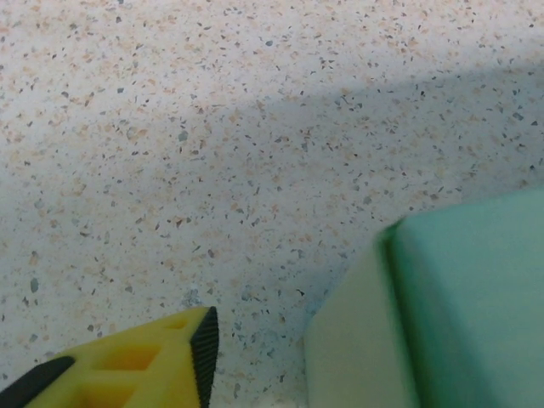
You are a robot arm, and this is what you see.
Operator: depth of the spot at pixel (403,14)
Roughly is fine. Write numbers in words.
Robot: one hundred sixty-six millimetres
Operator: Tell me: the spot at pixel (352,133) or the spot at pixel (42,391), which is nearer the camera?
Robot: the spot at pixel (42,391)
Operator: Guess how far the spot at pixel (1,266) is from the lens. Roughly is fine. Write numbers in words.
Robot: one hundred thirty-three millimetres
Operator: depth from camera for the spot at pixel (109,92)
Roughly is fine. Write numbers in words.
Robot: one hundred fifty-four millimetres
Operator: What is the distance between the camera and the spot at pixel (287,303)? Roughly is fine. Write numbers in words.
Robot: one hundred thirty millimetres
